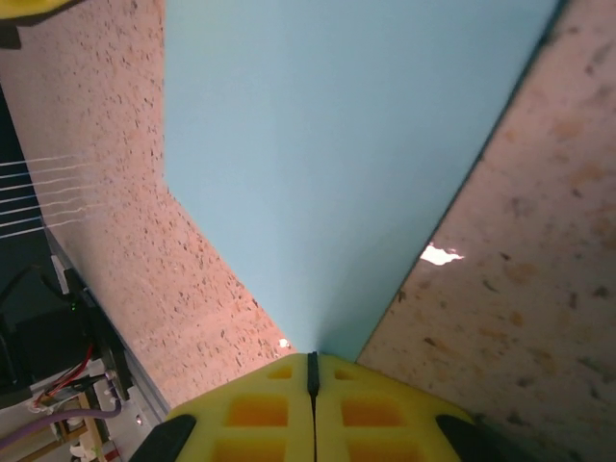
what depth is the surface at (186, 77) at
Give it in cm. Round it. approx. 11 cm
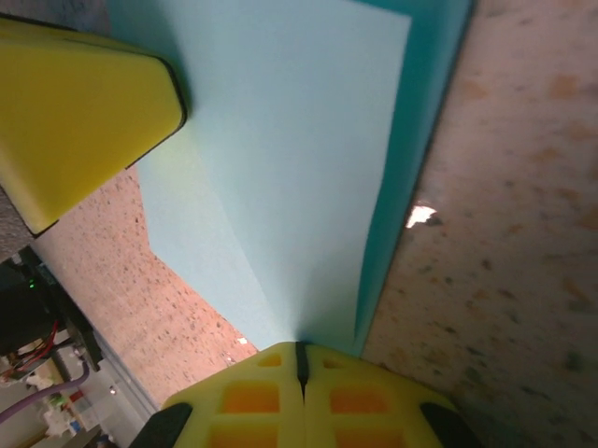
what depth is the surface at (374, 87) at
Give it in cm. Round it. approx. 5 cm
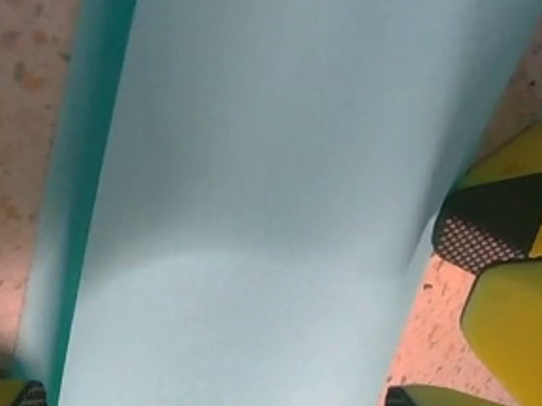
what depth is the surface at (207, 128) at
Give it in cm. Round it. approx. 9 cm
